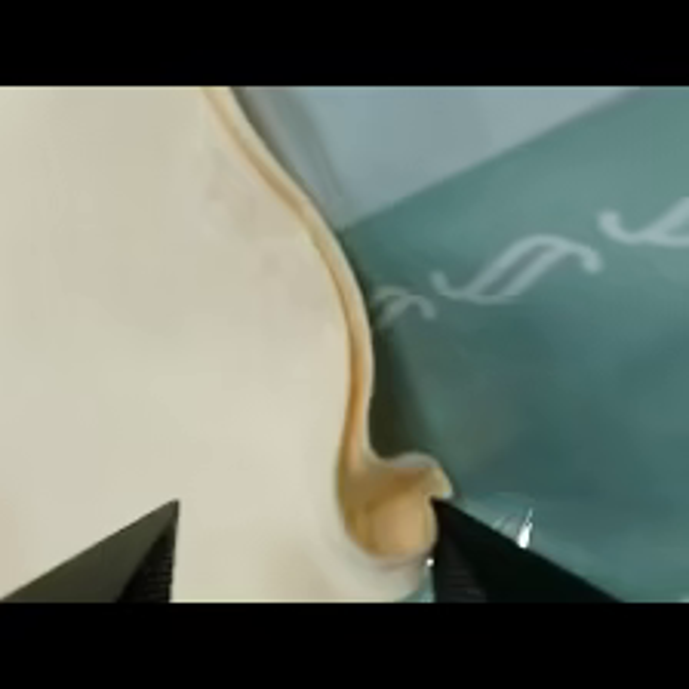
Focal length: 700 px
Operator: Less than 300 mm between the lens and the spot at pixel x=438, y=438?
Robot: Yes
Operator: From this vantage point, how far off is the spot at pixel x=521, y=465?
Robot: 166 mm
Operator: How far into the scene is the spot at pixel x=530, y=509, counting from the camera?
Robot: 171 mm
